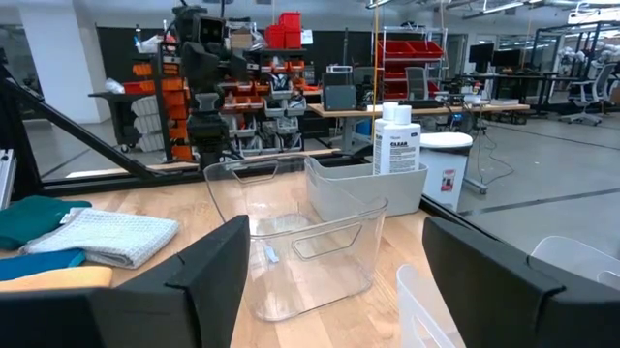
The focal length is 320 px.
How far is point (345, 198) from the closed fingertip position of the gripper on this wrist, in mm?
405

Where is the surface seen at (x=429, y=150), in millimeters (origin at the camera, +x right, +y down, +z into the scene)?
(937, -198, 2474)

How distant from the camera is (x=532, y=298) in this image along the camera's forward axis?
2.46 inches

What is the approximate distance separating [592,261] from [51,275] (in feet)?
1.85

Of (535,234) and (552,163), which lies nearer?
(535,234)

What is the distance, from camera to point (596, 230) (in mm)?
2147

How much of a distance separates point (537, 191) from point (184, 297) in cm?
340.1

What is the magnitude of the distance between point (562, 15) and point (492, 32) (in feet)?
3.15

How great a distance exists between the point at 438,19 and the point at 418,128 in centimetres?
481.0

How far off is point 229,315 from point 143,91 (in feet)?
11.14

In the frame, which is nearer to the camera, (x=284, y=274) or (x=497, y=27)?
(x=284, y=274)

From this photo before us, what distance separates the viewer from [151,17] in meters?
4.06

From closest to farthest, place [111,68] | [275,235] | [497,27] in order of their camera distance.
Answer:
[275,235] → [111,68] → [497,27]

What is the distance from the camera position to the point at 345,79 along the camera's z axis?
246.3 centimetres

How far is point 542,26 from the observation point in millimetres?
4463

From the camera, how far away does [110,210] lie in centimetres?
59.8

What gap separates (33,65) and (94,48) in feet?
2.69

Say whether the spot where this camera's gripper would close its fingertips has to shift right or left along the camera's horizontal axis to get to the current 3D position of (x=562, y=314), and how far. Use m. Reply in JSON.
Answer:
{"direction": "right", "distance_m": 0.035}

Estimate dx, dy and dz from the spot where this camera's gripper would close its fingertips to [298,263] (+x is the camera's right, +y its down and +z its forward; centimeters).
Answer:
(-2.3, 7.1, 20.7)

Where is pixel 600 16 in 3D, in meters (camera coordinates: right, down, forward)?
(3.872, -2.127, 4.170)

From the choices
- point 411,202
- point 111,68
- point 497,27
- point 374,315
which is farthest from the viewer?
point 497,27

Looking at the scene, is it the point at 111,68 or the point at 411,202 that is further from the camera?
the point at 111,68

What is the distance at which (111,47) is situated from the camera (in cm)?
383.8

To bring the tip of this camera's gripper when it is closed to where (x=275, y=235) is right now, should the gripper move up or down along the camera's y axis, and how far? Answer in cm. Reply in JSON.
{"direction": "down", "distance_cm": 3.7}

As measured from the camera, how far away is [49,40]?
13.235ft

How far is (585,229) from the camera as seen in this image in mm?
2162

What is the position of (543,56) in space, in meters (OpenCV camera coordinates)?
(3.361, -1.718, 4.473)
